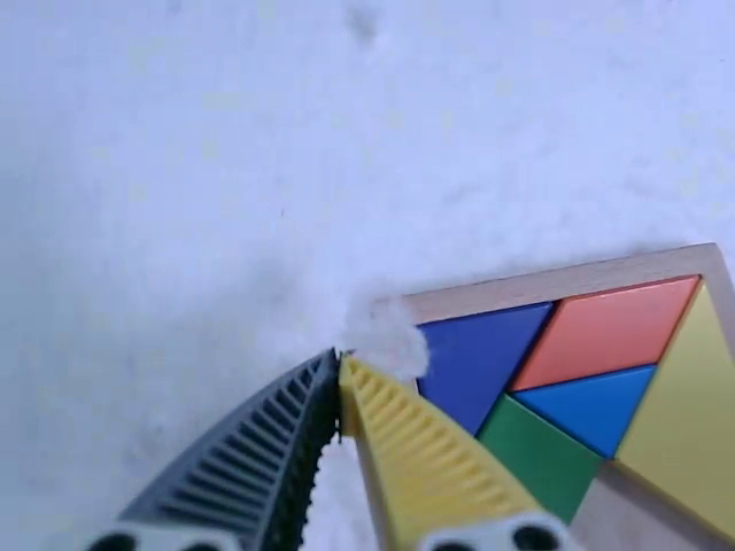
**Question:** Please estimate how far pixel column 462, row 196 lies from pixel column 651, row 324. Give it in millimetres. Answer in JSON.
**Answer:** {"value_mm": 68}

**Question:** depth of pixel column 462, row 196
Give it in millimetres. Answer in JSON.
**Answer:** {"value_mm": 162}

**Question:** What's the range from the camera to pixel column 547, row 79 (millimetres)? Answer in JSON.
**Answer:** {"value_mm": 171}

